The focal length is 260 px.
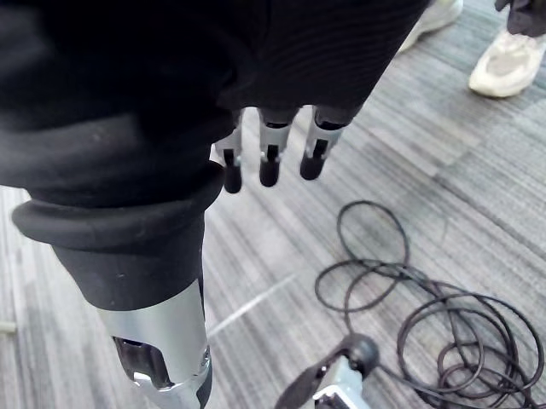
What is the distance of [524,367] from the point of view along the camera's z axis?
352 millimetres

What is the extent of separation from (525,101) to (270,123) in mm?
701

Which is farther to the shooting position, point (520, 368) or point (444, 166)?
point (444, 166)

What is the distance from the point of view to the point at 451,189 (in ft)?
1.64

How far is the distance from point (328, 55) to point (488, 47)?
0.86 meters

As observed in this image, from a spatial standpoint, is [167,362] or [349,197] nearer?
[167,362]

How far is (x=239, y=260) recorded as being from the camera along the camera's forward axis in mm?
527

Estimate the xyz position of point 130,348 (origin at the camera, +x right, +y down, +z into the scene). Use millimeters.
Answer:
(-33, 32, 62)

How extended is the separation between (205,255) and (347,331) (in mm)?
313

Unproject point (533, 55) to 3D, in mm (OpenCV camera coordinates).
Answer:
(577, -341, 536)

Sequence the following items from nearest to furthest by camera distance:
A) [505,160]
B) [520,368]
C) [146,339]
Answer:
[146,339], [520,368], [505,160]

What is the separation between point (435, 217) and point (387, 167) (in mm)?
142

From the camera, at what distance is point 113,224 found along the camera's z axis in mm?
46

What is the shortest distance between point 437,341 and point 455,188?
0.29 metres

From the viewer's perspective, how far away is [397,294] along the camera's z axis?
438mm

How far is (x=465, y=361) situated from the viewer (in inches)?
14.56

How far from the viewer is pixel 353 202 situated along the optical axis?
1.761 feet

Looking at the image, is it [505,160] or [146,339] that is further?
[505,160]

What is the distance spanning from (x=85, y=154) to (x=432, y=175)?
2.001ft

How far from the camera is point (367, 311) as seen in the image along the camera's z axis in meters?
0.43

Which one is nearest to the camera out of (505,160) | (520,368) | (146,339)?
(146,339)

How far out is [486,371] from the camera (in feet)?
1.19

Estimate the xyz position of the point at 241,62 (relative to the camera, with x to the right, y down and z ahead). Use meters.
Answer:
(-0.005, -0.032, 0.054)
